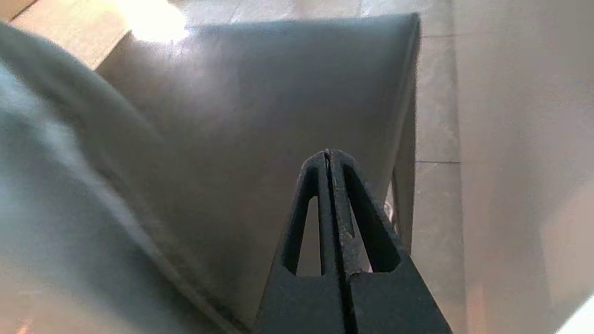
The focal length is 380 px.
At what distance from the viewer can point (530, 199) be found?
0.997ft

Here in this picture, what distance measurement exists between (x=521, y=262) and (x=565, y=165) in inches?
5.18

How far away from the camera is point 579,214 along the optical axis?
209 millimetres

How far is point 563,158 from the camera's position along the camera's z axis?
0.235 meters

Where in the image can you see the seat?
(273, 97)

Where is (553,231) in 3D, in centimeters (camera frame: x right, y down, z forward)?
(17.4, 4.4, 24.9)

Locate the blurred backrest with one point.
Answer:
(9,184)

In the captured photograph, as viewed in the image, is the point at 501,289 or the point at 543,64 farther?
the point at 501,289

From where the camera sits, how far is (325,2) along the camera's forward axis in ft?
5.371

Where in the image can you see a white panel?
(553,109)

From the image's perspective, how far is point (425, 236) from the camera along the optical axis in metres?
0.816

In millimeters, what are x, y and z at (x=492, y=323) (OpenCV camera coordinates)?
(236, 189, 441)

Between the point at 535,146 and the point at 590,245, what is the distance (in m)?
0.120

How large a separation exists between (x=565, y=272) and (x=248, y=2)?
1.822m

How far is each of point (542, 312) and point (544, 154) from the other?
0.115 metres

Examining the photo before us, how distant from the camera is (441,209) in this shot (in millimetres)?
851

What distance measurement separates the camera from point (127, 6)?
204.9 cm

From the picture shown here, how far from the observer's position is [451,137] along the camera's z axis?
0.982 meters
